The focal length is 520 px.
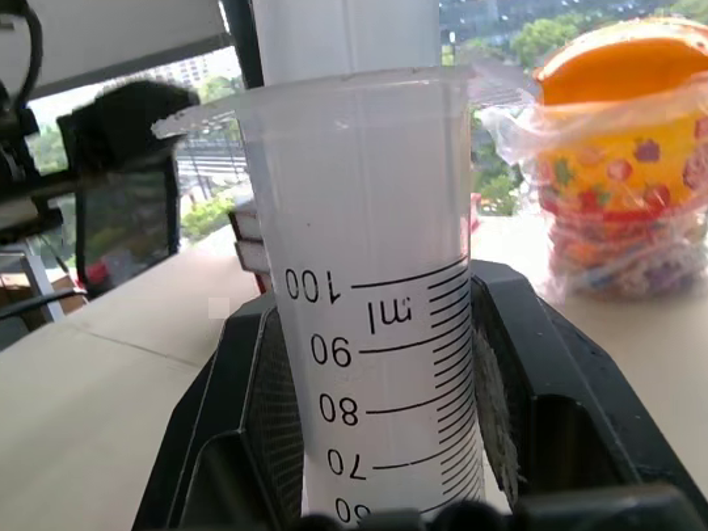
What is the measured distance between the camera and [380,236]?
0.070 m

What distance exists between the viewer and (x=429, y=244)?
2.86 inches

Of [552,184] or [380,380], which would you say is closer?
[380,380]

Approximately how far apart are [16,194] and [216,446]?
171 millimetres

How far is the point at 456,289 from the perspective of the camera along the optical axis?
3.06 inches

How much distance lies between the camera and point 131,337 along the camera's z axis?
536mm

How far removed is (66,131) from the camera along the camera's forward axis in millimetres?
193

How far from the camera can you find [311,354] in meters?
0.078

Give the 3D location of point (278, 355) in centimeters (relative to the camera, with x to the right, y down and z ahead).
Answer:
(-1.2, 1.4, 8.0)

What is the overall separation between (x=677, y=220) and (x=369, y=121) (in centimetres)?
40.5

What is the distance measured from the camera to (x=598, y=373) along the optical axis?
2.54 inches

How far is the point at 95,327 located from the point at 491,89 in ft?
1.936

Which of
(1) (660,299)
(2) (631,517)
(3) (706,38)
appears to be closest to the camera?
(2) (631,517)

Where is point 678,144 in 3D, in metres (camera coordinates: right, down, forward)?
(0.217, -0.081, 0.357)

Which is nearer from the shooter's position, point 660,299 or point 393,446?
point 393,446

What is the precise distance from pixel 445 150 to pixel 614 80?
0.341m

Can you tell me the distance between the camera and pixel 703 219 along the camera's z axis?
40.1cm

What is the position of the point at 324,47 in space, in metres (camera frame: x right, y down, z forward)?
(-0.004, -0.029, 0.069)

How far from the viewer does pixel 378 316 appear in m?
0.073

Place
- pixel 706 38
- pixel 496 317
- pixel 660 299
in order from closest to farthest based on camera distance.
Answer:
pixel 496 317
pixel 706 38
pixel 660 299

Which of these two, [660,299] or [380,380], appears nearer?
[380,380]

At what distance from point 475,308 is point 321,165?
0.035 m
